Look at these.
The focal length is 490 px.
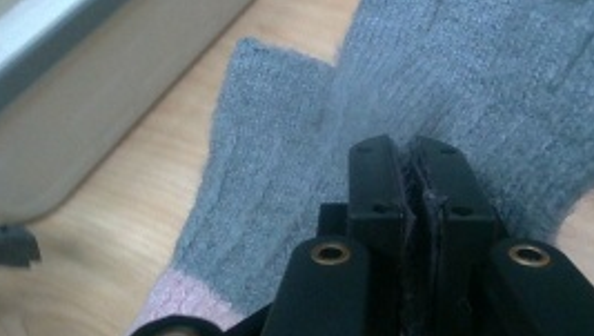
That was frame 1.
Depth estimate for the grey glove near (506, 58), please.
9.6 centimetres.

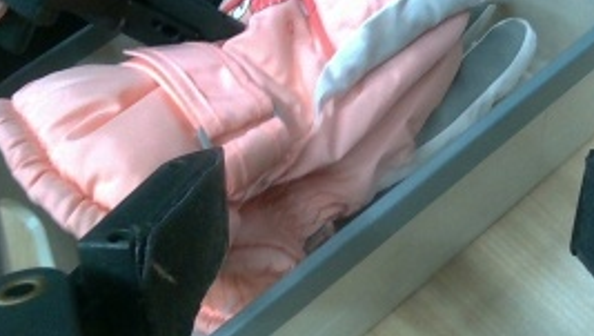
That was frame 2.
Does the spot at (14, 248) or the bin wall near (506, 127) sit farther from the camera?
The spot at (14, 248).

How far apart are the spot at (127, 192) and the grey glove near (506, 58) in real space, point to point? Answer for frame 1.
24.0 centimetres.

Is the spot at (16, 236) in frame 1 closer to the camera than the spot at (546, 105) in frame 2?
No.

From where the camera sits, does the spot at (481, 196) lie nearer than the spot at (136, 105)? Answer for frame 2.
No.

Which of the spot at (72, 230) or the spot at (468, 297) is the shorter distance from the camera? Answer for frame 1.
The spot at (468, 297).

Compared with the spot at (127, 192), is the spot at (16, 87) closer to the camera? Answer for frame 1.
Yes.

